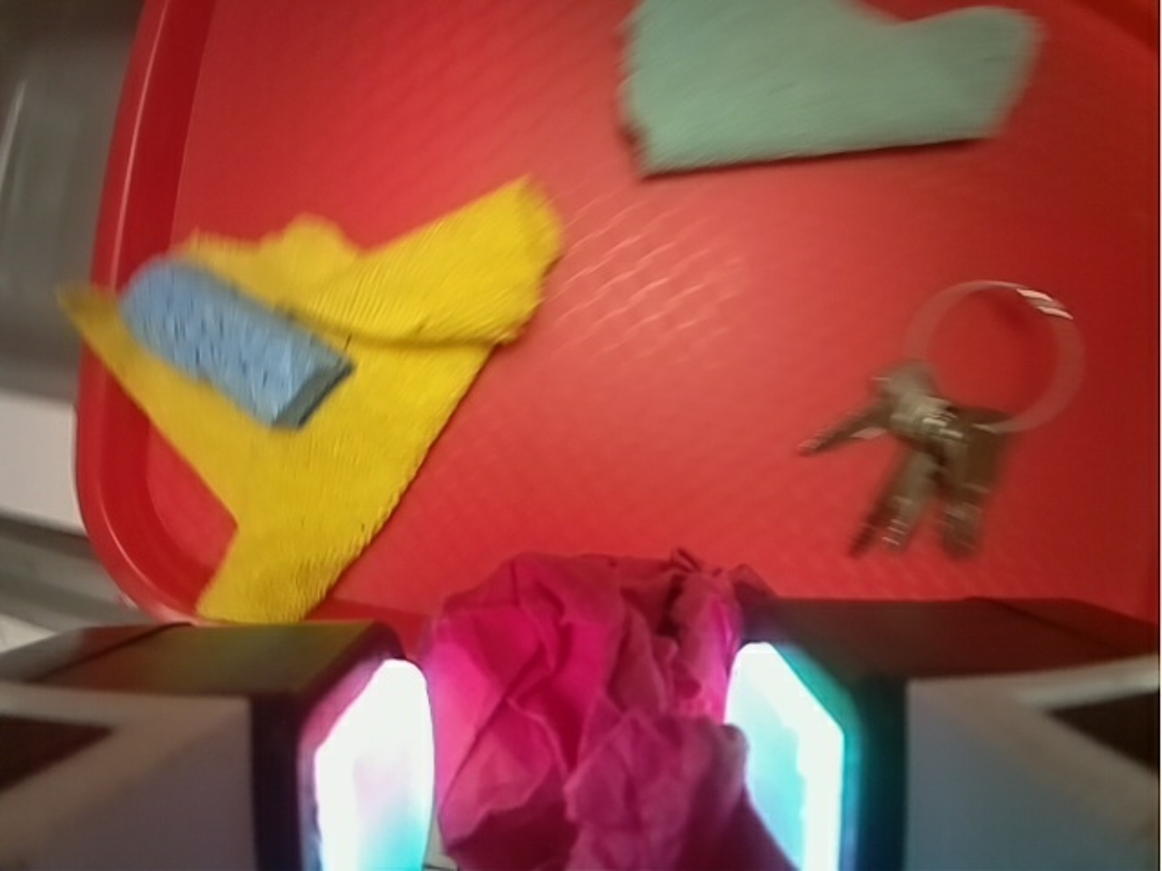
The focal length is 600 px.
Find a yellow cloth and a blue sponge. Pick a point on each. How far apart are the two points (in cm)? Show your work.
Yellow cloth: at (418, 309), depth ≈ 18.6 cm
Blue sponge: at (184, 313), depth ≈ 17.5 cm
Difference across the image ≈ 6.9 cm
Depth difference = 18.6 - 17.5 = 1.1 cm
Total distance = sqrt(difference across the image^2 + depth difference^2) = sqrt(6.9^2 + 1.1^2) = 7.0 cm
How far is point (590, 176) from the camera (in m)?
0.192
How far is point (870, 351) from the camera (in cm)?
19.7
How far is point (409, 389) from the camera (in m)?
0.196
